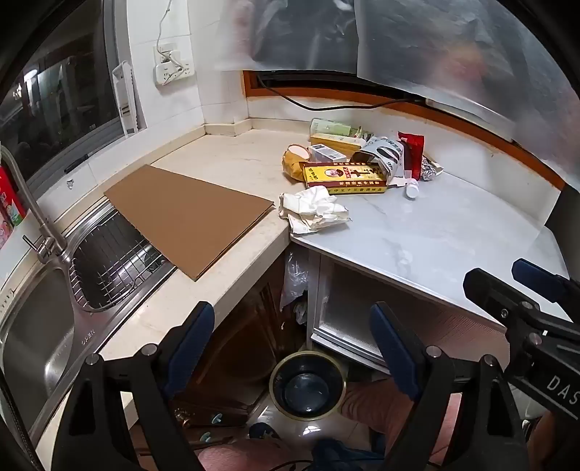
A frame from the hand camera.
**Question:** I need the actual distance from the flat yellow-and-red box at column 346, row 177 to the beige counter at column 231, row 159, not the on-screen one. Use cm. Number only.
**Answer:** 29.7

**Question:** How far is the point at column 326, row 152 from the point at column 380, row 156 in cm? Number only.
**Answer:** 11.9

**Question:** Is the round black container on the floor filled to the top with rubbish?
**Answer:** No, it looks mostly empty.

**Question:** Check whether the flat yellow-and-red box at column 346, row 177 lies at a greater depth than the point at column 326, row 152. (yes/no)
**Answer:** no

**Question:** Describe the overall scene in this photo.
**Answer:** A wide-angle view looks down on a kitchen corner, with a metal sink at the left and a pale counter running toward a white work surface at the right. A flat brown board lies on the counter, and assorted packaging is gathered near the corner. Black gripper fingers reach into view from the bottom and right.

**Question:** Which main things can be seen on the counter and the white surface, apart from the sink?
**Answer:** A brown board, crumpled white paper or plastic, boxes, wrappers and a small white bottle.

